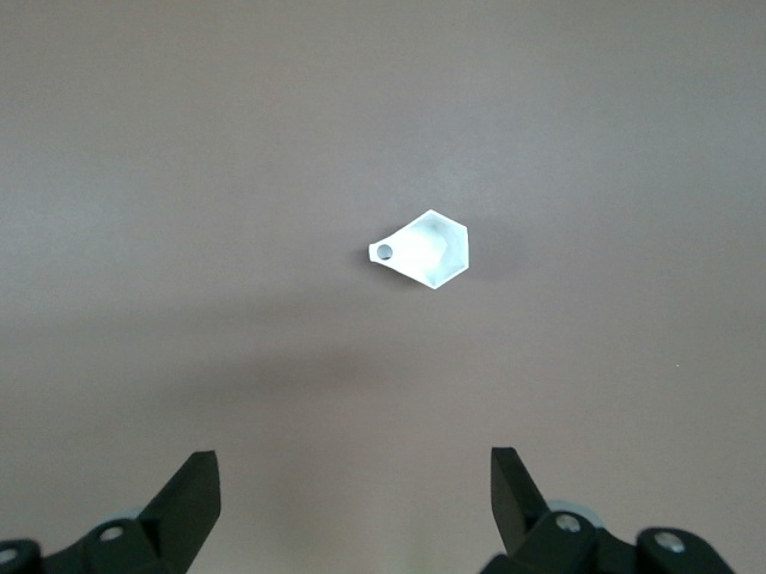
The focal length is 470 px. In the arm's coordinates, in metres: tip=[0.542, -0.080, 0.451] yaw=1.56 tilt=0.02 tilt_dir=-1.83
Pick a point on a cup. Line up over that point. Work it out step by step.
Cup: at (423, 251)
Spot straight below the gripper: (380, 296)
Error right in the picture: about 0.053 m
Error up in the picture: about 0.060 m
Picture right, in the arm's axes = (cos(yaw), sin(yaw)) = (cos(1.56), sin(1.56)) = (0.011, 1.000)
Picture up, in the arm's axes = (-sin(yaw), cos(yaw)) = (-1.000, 0.011)
Move = error right * picture right + error up * picture up = 0.053 * (0.011, 1.000) + 0.060 * (-1.000, 0.011) = (-0.059, 0.054) m
New position = tip + move = (0.542, -0.080) + (-0.059, 0.054) = (0.483, -0.026) m
Distance to move = sqrt((-0.059)^2 + 0.054^2) = 0.080 m
Already lined up (within 0.02 m)? 0.080 >= 0.02, so no
